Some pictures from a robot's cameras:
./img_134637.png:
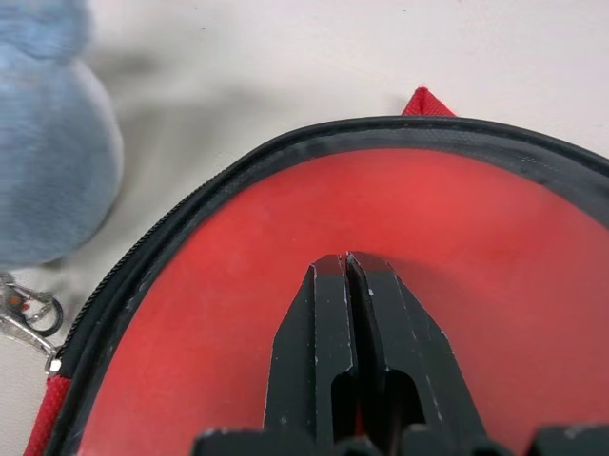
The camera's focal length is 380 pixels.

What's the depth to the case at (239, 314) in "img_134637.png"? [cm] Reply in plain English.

In camera coordinates, the case at (239, 314) in "img_134637.png" has a depth of 10.5 centimetres.

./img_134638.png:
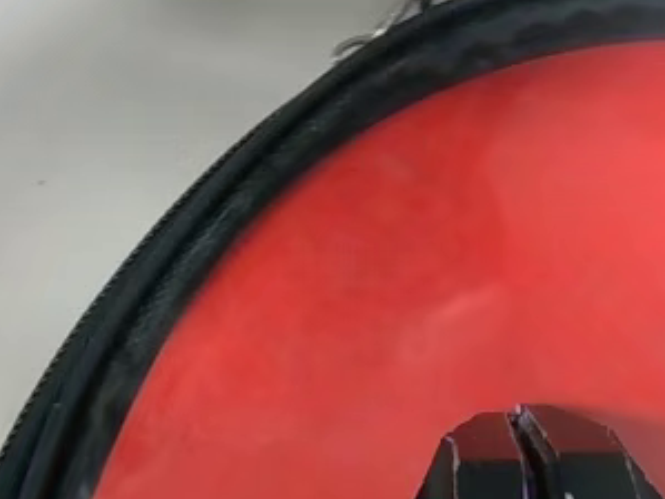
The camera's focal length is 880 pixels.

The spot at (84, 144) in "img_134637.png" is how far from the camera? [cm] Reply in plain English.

The spot at (84, 144) in "img_134637.png" appears at a camera distance of 12.4 centimetres.

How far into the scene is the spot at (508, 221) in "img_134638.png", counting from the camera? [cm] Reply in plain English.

From the lens, the spot at (508, 221) in "img_134638.png" is about 11.6 centimetres away.

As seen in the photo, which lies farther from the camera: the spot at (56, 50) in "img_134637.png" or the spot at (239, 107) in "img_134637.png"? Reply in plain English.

Of the spot at (56, 50) in "img_134637.png" and the spot at (239, 107) in "img_134637.png", the camera is farther from the spot at (239, 107) in "img_134637.png".

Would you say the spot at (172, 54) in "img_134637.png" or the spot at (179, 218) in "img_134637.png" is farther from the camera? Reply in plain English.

Looking at the spot at (172, 54) in "img_134637.png" and the spot at (179, 218) in "img_134637.png", the one further back is the spot at (172, 54) in "img_134637.png".

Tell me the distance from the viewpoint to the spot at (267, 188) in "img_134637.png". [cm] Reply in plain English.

Looking through the camera, the spot at (267, 188) in "img_134637.png" is about 12.1 centimetres away.

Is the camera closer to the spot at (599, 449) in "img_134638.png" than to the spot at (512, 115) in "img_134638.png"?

Yes

